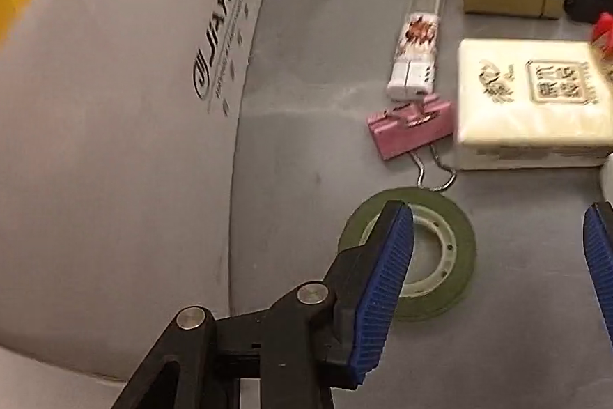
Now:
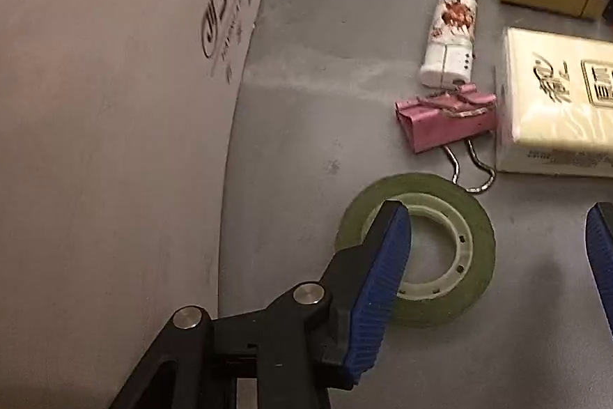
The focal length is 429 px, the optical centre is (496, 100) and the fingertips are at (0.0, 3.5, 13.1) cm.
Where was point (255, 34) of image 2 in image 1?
[250, 70]
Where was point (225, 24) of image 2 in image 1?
[216, 68]
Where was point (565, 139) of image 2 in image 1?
[509, 136]
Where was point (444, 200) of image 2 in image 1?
[419, 203]
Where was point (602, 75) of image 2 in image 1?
[547, 73]
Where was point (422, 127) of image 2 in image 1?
[385, 138]
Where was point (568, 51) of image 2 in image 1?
[514, 54]
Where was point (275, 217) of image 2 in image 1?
[273, 227]
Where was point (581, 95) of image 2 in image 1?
[525, 94]
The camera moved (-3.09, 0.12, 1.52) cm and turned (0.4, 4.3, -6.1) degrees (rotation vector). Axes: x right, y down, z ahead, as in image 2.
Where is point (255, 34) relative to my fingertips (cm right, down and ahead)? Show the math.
Match in image 1: (250, 70)
Lens distortion: too large to triangulate
Depth by eye ~ 16.8 cm
Right of the camera ~ -10.7 cm
Down from the camera ~ -3.0 cm
Offset = (right, down, depth) - fingertips = (-10.7, -3.0, 16.8) - (0.0, 3.5, 13.1) = (-10.7, -6.5, 3.7) cm
Between the fingers? no
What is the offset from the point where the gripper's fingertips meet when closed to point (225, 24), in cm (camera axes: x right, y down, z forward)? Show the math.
Match in image 1: (216, 68)
Lens distortion: too large to triangulate
Depth by eye ~ 12.8 cm
Right of the camera ~ -9.6 cm
Down from the camera ~ -2.7 cm
Offset = (right, down, depth) - fingertips = (-9.6, -2.7, 12.8) - (0.0, 3.5, 13.1) = (-9.6, -6.2, -0.3) cm
Between the fingers? no
